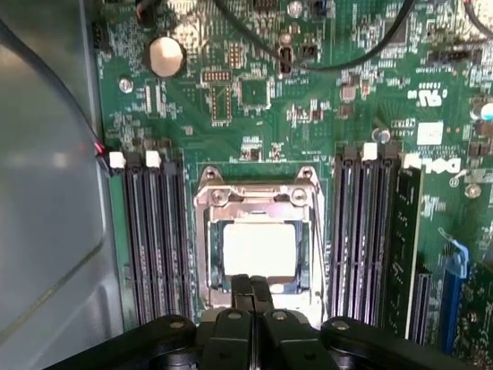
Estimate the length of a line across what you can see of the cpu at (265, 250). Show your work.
Actual size ≈ 4.3 cm
Edge pixels: (223, 250), (296, 250)
Size in the image = 296 - 223 = 73 px
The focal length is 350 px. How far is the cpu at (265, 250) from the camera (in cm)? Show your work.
Depth = focal length × actual size / size in the image = 350 × 4.3 / 73 = 20.6 cm
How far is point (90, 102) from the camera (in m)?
0.197
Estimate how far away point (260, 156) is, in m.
0.204
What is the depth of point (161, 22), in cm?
19.2
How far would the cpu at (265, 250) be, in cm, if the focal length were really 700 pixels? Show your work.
Depth = focal length × actual size / size in the image = 700 × 4.3 / 73 = 41.2 cm
